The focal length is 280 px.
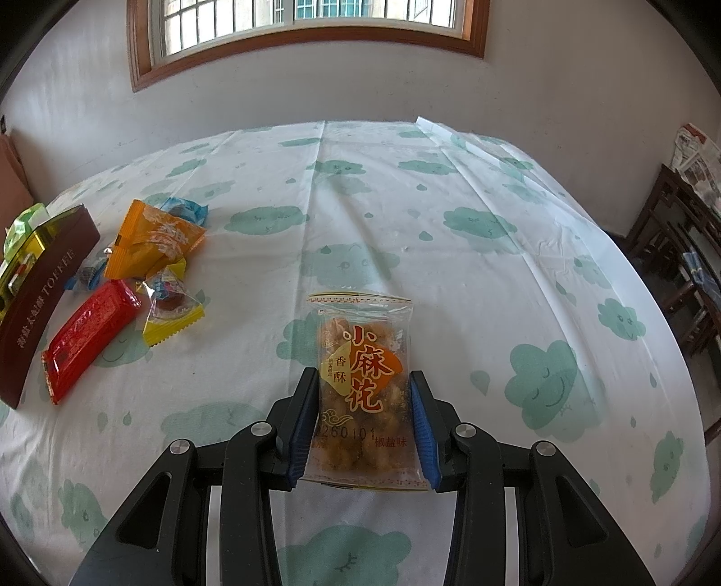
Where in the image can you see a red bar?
(90, 334)

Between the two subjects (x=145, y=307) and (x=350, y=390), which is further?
(x=145, y=307)

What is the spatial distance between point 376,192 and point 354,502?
24.3 cm

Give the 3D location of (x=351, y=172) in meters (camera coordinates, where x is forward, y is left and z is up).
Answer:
(0.276, 0.011, 0.144)

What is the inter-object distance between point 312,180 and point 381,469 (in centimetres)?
26.2

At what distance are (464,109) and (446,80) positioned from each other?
15.3 centimetres

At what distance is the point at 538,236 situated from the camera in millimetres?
219

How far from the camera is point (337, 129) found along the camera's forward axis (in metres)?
0.40

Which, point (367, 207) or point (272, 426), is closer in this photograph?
point (272, 426)

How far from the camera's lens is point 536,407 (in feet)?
0.39

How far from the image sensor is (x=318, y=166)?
28.6cm

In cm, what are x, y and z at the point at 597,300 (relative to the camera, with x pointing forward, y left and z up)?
(17.1, -19.8, 0.4)

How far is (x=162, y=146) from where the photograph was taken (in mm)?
909

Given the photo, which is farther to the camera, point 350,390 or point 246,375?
point 246,375

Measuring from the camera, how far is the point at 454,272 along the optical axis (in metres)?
0.18

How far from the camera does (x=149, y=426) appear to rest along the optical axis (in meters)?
0.10

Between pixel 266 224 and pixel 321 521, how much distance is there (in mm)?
206

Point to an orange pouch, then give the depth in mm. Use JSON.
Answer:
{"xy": [153, 239], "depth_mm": 142}

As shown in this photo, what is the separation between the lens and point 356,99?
87.0 centimetres
